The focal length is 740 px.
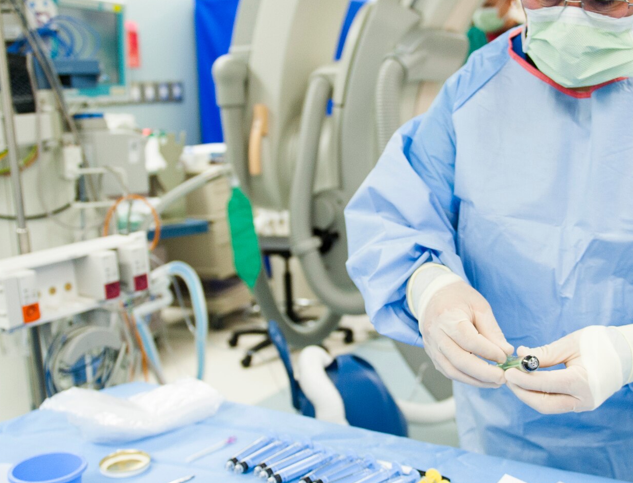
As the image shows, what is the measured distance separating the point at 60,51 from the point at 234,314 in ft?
7.02

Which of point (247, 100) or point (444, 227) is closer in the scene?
point (444, 227)

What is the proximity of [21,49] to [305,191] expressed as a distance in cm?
104

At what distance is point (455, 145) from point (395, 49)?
4.04ft

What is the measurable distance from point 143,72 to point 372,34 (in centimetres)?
329

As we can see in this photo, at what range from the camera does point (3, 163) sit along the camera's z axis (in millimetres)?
2325

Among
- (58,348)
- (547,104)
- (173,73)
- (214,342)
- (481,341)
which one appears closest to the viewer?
(481,341)

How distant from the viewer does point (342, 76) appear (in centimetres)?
242

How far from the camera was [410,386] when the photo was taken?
11.1ft

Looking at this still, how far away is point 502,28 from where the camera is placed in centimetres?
340

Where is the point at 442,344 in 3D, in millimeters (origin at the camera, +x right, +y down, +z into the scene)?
(178, 145, 1047)

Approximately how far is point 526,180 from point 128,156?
1.75 m

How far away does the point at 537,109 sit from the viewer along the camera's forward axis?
1.20m

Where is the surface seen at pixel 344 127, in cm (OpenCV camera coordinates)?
(9, -38, 246)

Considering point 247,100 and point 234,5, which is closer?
point 247,100

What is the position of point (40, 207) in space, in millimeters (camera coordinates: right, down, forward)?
(-924, -115, 2493)

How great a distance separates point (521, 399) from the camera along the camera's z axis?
1.04 meters

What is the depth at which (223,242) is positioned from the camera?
14.3 ft

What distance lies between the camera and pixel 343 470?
110 cm

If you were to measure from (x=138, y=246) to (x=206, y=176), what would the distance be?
2.58 ft

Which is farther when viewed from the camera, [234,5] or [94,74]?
[234,5]

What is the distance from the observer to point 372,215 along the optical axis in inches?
49.3

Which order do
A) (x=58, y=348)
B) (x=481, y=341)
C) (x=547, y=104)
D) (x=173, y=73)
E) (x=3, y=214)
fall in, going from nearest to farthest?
(x=481, y=341) → (x=547, y=104) → (x=58, y=348) → (x=3, y=214) → (x=173, y=73)
